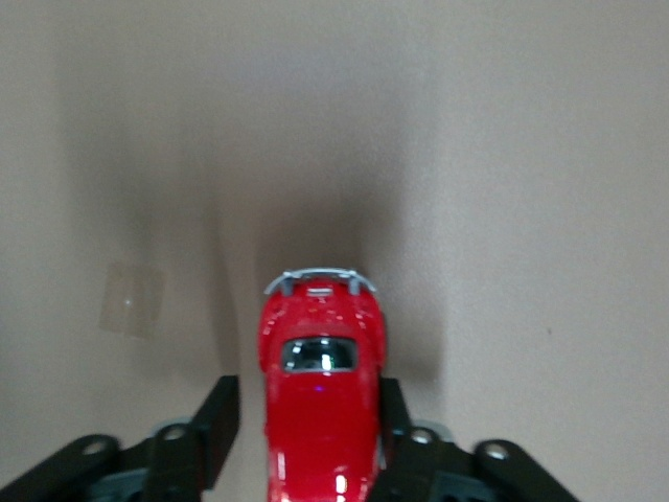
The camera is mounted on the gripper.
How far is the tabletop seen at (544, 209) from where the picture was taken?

approx. 15.3 centimeters

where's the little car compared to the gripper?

the little car is between the two gripper fingers.

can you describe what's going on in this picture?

a shiny red toy car is between two black gripper fingers at the bottom of the view. behind it is a plain pale greyish surface with some soft shadows and a small see-through patch that looks like tape on the left.

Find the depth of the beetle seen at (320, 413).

approx. 12.6 centimeters

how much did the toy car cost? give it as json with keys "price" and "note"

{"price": null, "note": "can't tell the price from the photo"}

